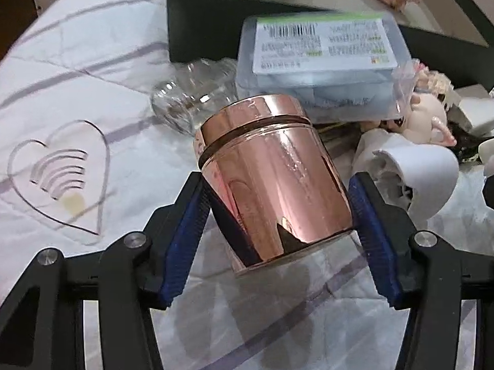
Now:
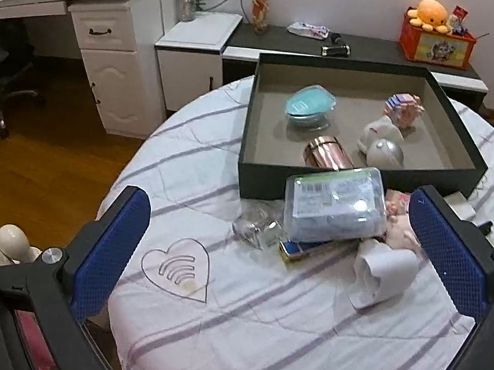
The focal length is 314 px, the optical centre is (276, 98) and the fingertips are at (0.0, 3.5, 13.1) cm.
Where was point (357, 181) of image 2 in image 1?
[361, 26]
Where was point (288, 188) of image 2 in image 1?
[245, 35]
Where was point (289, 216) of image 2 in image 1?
[247, 76]
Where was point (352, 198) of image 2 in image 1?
[357, 47]
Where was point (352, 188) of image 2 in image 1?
[355, 34]
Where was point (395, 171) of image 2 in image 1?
[410, 29]
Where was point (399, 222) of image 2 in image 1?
[424, 103]
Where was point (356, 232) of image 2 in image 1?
[361, 107]
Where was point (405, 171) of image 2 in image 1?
[421, 32]
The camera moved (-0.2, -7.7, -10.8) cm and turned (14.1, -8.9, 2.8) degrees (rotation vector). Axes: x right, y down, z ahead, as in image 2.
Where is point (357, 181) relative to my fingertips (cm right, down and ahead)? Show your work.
Match in image 1: (361, 26)
Lens distortion: too large to triangulate
Estimated depth ≈ 26.8 cm
Right of the camera ≈ 7.3 cm
Down from the camera ≈ 7.5 cm
From the fingertips = (right, down, depth) − fingertips = (7.3, 7.5, 26.8) − (0.0, 3.5, 13.1) = (7.3, 4.0, 13.7) cm
Would the fingertips close on that exact spot? no
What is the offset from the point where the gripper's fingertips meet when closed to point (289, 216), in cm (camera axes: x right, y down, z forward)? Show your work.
Match in image 1: (247, 76)
Lens distortion: too large to triangulate
Estimated depth ≈ 25.7 cm
Right of the camera ≈ 1.2 cm
Down from the camera ≈ 10.3 cm
From the fingertips = (right, down, depth) − fingertips = (1.2, 10.3, 25.7) − (0.0, 3.5, 13.1) = (1.2, 6.8, 12.6) cm
Would the fingertips close on that exact spot? no
